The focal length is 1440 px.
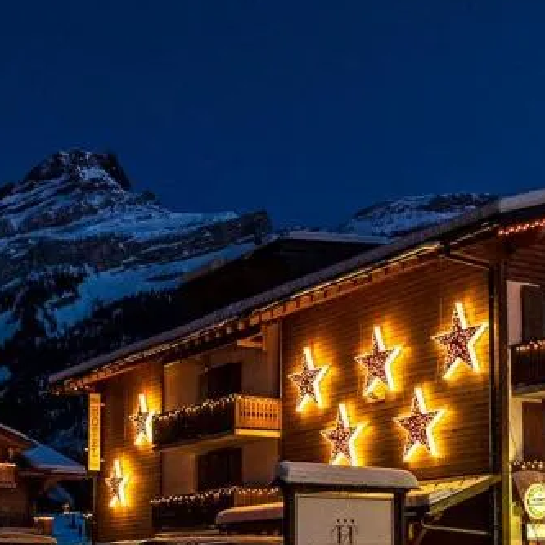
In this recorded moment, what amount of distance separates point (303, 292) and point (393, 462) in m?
5.09

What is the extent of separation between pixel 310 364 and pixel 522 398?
807 centimetres

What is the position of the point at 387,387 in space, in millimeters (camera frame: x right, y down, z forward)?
(2788, 2789, 34976)

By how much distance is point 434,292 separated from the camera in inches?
1334

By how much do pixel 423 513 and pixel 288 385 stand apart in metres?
9.94

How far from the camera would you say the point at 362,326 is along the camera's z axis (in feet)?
120

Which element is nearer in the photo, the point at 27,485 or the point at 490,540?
the point at 490,540

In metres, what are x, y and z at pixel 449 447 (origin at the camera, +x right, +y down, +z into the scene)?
(4.07, 4.03, 33.01)

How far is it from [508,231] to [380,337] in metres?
5.67

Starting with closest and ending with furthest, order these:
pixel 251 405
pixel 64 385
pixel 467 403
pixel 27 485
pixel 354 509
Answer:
pixel 354 509 → pixel 467 403 → pixel 251 405 → pixel 64 385 → pixel 27 485

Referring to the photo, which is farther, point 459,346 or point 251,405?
point 251,405

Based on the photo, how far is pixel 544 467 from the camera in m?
30.7

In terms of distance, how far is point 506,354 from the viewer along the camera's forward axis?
104ft

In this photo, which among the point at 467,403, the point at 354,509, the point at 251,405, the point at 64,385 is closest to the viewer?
the point at 354,509

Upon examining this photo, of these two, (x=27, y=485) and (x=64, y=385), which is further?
(x=27, y=485)

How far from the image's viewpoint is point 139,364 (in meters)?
47.8

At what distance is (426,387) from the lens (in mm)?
34047

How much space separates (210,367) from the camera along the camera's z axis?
147 ft

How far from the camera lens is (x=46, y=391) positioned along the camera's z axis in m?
52.4

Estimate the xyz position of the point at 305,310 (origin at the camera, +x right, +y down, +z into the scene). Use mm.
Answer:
(891, 1025, 39196)

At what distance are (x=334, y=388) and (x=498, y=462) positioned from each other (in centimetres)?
708

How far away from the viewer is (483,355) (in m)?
32.1

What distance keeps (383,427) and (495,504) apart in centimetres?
459
